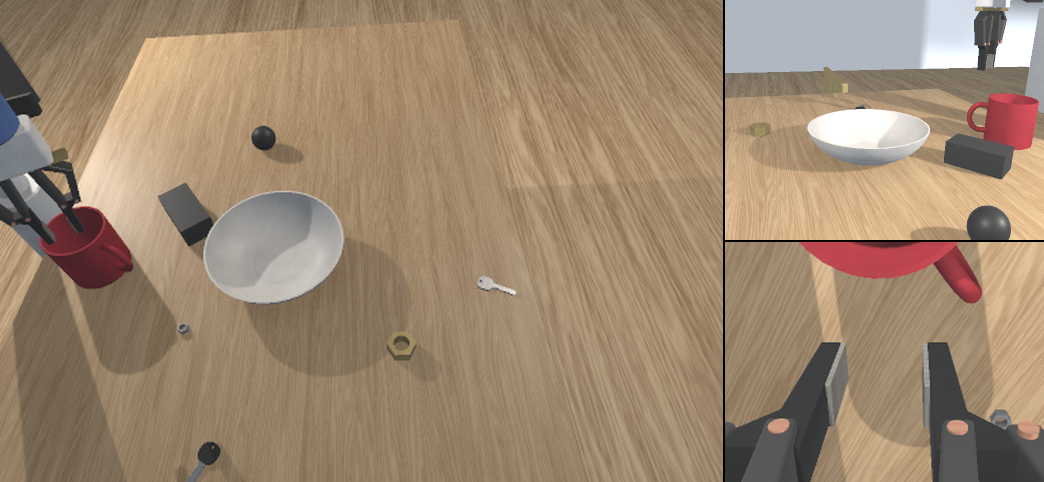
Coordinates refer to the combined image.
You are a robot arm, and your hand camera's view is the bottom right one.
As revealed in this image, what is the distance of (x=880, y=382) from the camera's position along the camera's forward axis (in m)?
0.295

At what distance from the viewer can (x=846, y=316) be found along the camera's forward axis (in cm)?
27.3

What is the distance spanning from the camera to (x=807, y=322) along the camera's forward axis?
0.911 feet

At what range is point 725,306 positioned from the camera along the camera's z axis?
0.912ft

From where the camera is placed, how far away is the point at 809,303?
10.67 inches

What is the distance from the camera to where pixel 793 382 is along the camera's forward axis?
0.302 meters

